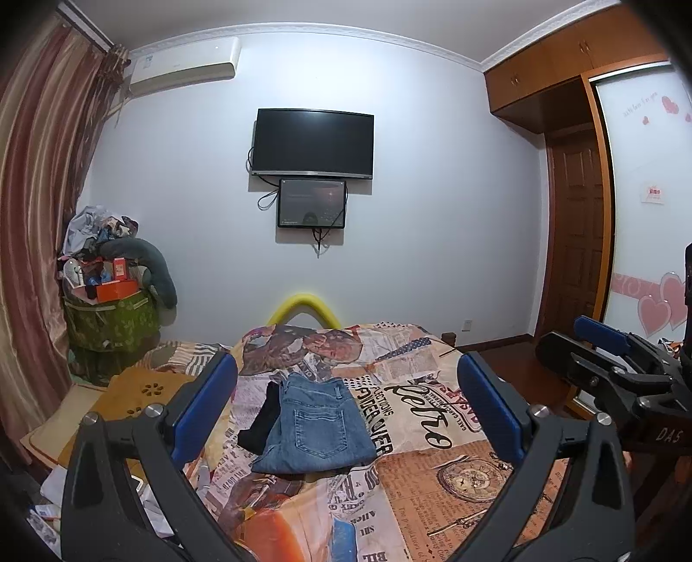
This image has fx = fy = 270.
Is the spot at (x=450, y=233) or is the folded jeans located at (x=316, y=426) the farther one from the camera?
spot at (x=450, y=233)
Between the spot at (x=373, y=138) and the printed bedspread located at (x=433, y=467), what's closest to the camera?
printed bedspread located at (x=433, y=467)
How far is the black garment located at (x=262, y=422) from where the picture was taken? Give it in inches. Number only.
21.6
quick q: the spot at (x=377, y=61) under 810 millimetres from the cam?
no
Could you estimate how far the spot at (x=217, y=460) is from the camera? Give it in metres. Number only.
0.392
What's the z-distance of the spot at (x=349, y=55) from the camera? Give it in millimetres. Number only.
1394
